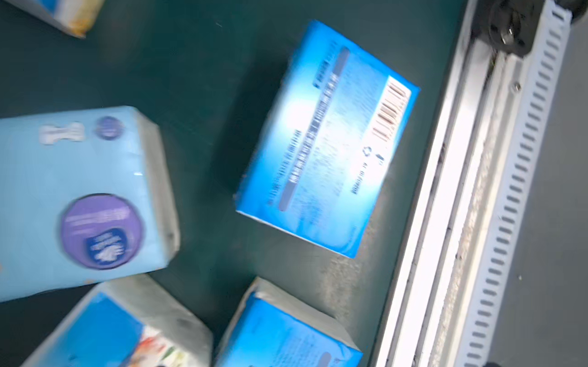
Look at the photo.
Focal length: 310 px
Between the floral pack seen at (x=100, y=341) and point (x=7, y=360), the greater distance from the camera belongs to point (x=7, y=360).
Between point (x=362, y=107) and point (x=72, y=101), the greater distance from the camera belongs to point (x=72, y=101).
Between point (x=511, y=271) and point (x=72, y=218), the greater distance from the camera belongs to point (x=511, y=271).
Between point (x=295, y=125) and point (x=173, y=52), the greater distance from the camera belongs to point (x=173, y=52).
